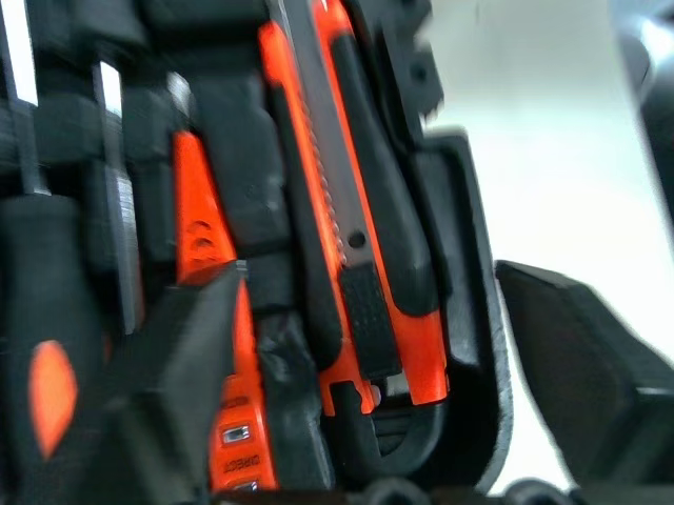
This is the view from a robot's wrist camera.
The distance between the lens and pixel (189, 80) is 12.0cm.
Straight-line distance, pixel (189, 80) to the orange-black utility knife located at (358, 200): 6.1cm.
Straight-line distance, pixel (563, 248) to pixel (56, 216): 15.9cm.
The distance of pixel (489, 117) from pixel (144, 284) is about 12.8cm.
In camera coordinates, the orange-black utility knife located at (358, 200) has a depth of 11.7cm.
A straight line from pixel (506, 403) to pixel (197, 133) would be 11.3cm long.
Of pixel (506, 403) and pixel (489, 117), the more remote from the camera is pixel (489, 117).
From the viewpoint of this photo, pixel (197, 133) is 11.6cm away.
